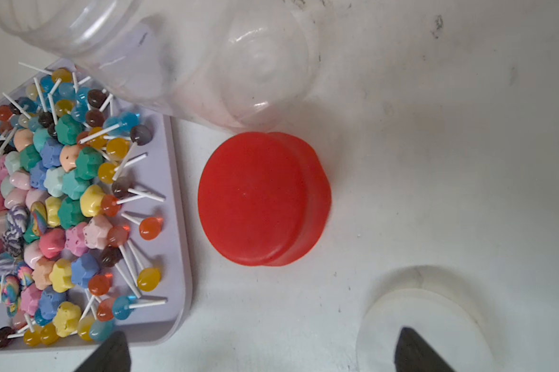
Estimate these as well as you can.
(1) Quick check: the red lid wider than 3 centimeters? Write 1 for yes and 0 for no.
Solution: 1
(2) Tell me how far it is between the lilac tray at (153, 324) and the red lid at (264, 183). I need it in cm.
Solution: 13.1 centimeters or so.
